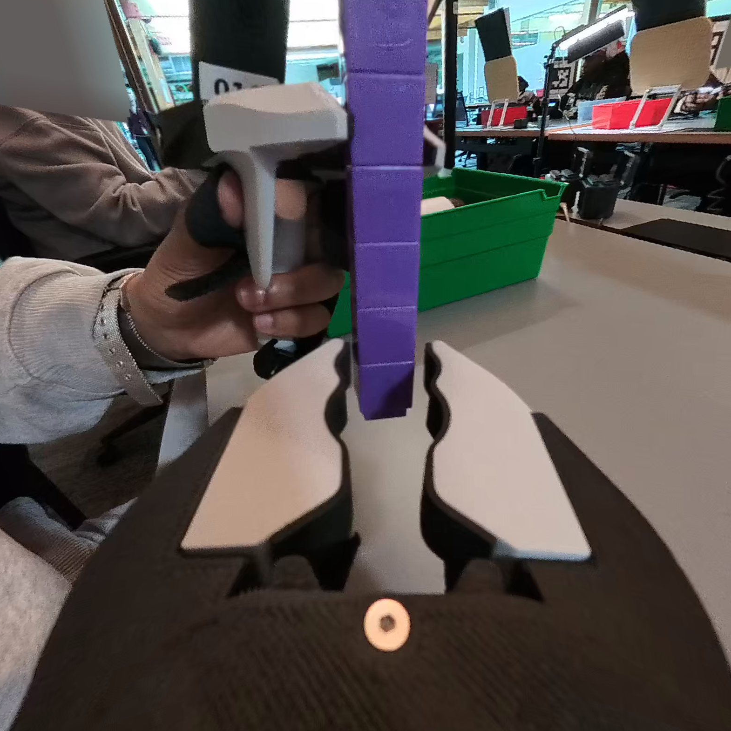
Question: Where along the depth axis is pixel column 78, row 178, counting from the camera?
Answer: 0.787 m

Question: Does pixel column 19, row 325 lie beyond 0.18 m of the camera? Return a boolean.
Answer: True

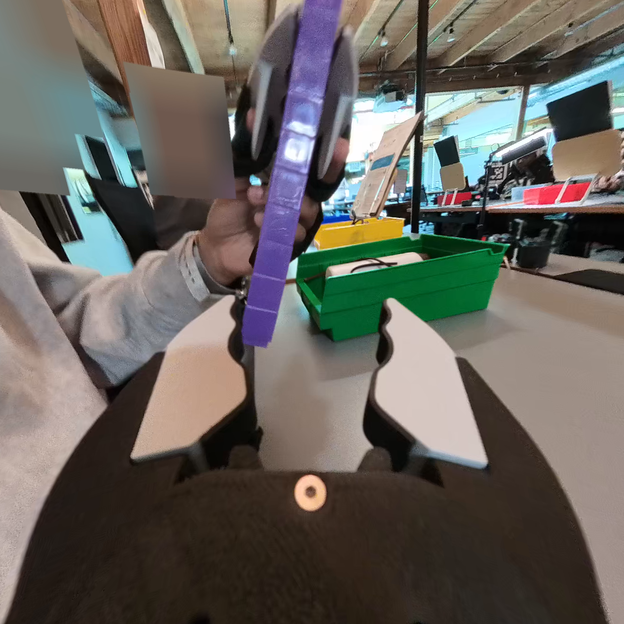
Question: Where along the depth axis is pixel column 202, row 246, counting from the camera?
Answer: 0.263 m

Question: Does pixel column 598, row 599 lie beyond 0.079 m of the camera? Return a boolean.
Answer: False

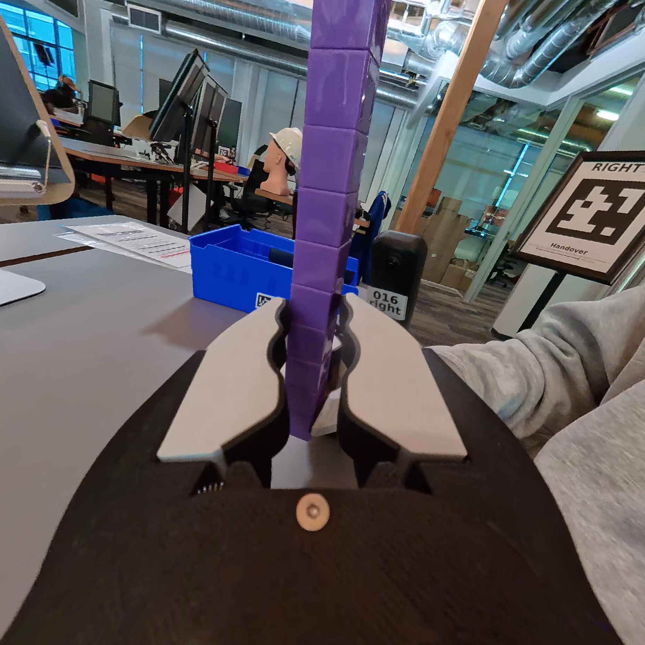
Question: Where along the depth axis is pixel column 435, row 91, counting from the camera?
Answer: 3.926 m

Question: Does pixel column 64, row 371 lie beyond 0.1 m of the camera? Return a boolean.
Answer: True

